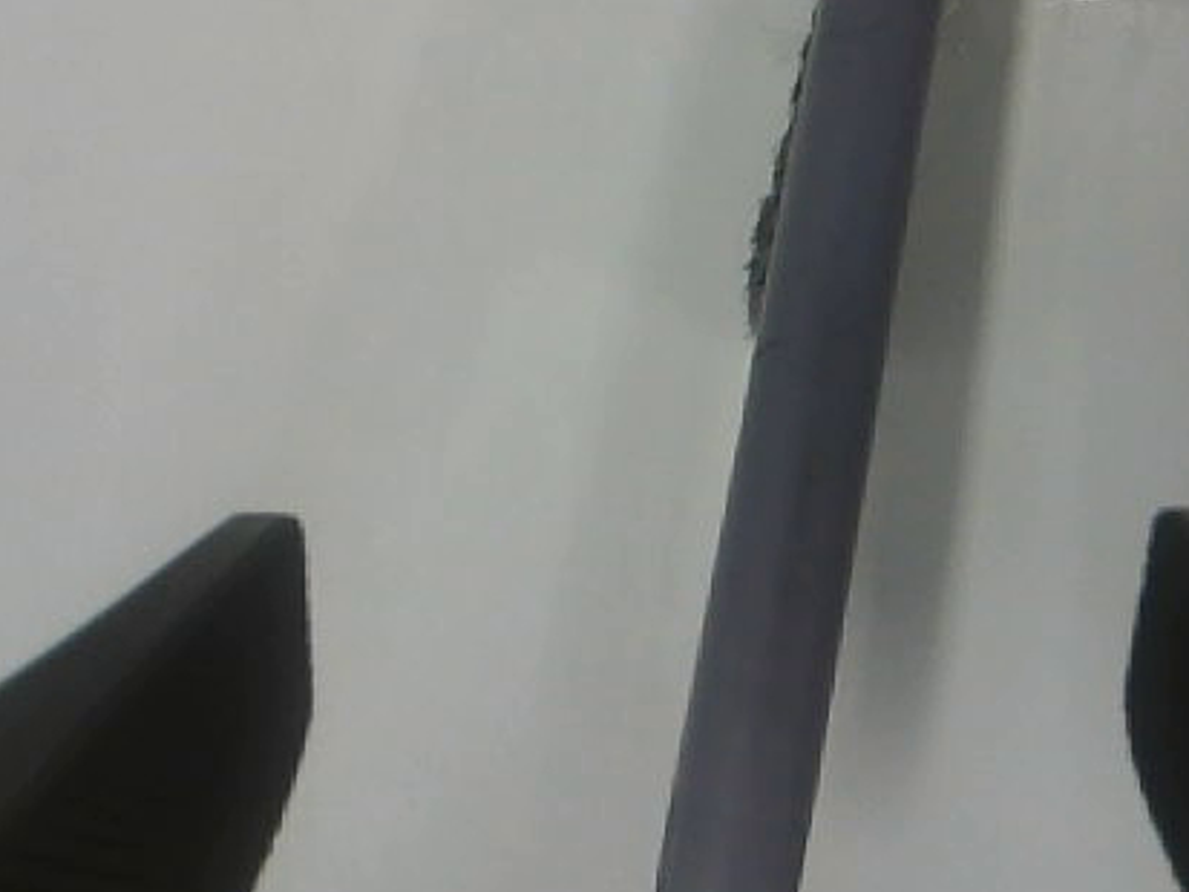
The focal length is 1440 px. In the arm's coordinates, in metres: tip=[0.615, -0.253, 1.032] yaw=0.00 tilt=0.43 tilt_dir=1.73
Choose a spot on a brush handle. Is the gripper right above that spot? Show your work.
Brush handle: pixel (735, 838)
Going straight down, the gripper lands at: (759, 443)
Gap right in the image ≈ -0.004 m
Gap up in the image ≈ -0.074 m
Image right, in the arm's axes = (cos(yaw), sin(yaw)) = (cos(0.00), sin(0.00)) = (1.000, 0.000)
Image up, in the arm's axes = (-sin(yaw), cos(yaw)) = (0.000, 1.000)
Move = gap right × image right + gap up × image up = -0.004 × (1.000, 0.000) + (-0.074) × (0.000, 1.000) = (-0.004, -0.074) m
New position = tip + move = (0.615, -0.253) + (-0.004, -0.074) = (0.611, -0.327) m
Distance to move = √((-0.004)² + (-0.074)²) = 0.074 m
Lined up (within 0.02 m)? 0.074 ≥ 0.02, so no
